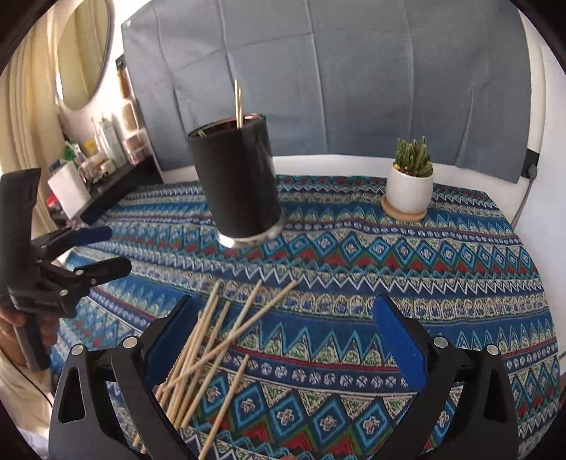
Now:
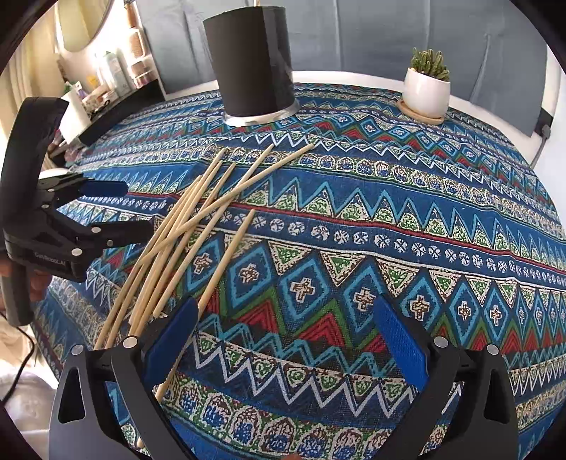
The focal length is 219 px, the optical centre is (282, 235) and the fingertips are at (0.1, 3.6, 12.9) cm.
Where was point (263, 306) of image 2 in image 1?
[259, 426]
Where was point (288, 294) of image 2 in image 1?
[276, 420]
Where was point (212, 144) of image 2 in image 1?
[207, 274]
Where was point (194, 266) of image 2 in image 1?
[207, 395]
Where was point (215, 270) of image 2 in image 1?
[224, 401]
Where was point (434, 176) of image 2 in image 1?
[406, 300]
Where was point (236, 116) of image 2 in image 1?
[227, 237]
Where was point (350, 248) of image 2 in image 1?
[321, 388]
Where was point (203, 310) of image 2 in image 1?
[218, 427]
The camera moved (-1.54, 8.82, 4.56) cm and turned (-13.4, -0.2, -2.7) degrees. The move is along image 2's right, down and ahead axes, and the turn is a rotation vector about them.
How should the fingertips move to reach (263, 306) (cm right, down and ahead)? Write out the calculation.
In image 1: (259, 426)
Lens distortion: too large to triangulate
Depth by eye ≈ 12.3 cm
Right of the camera ≈ -1.1 cm
Down from the camera ≈ 4.2 cm
Offset = (right, down, depth) - fingertips = (-1.1, 4.2, 12.3) - (0.1, 3.6, 12.9) = (-1.2, 0.6, -0.6) cm
If I closed now, would that point be between the fingertips? yes
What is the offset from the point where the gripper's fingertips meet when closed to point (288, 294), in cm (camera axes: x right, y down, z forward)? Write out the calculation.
In image 1: (276, 420)
Lens distortion: too large to triangulate
Depth by eye ≈ 12.6 cm
Right of the camera = (x - centre x) × depth / focal length = (288 - 282) × 12.6 / 219 = 0.3 cm
Down from the camera = (y - centre y) × depth / focal length = (294 - 235) × 12.6 / 219 = 3.4 cm
Offset = (right, down, depth) - fingertips = (0.3, 3.4, 12.6) - (0.1, 3.6, 12.9) = (0.2, -0.2, -0.3) cm
If I closed now, would that point be between the fingertips? yes
